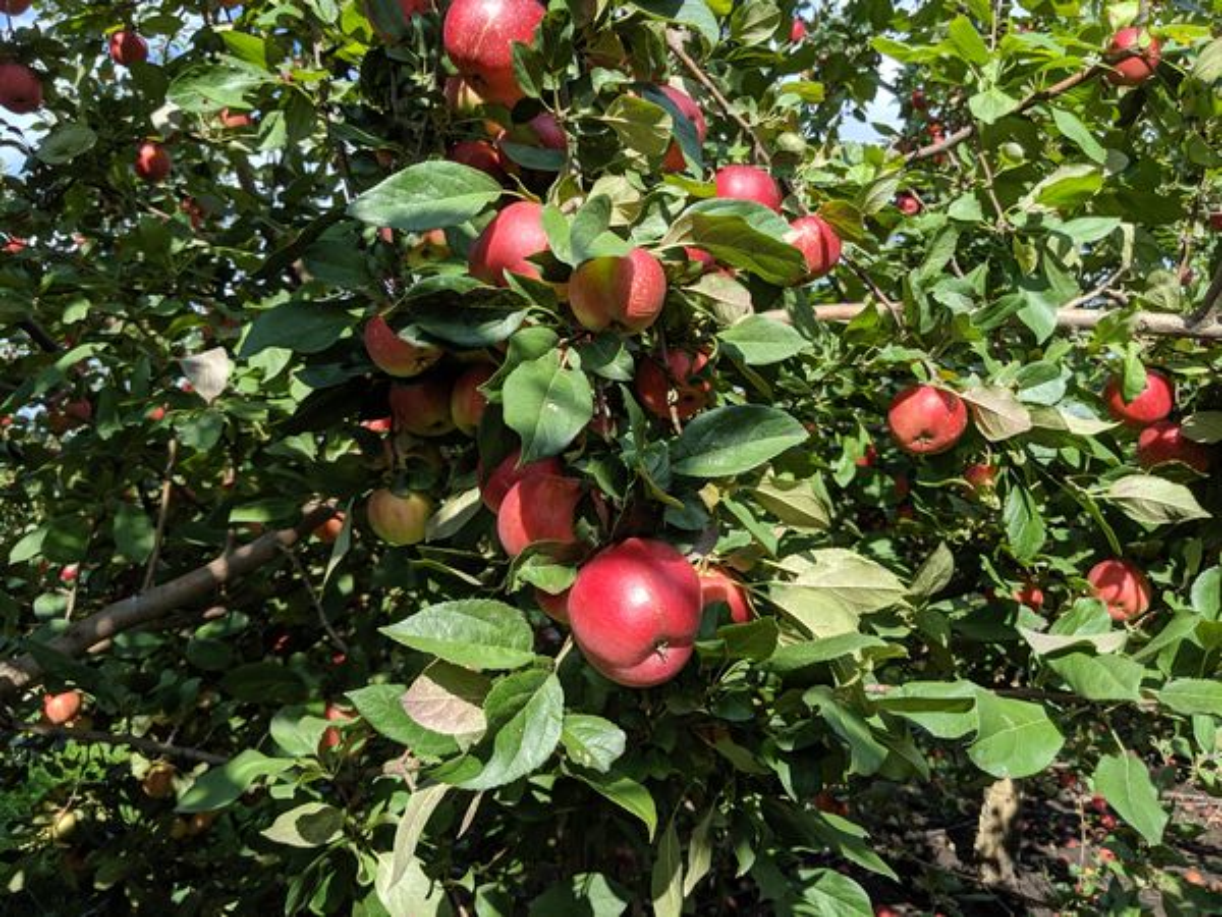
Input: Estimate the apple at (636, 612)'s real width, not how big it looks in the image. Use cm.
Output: 7.4 cm.
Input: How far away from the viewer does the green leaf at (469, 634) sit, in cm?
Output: 64.7 cm.
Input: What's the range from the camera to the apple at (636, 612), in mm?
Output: 637 mm.
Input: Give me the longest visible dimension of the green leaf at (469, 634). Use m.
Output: 0.077 m.
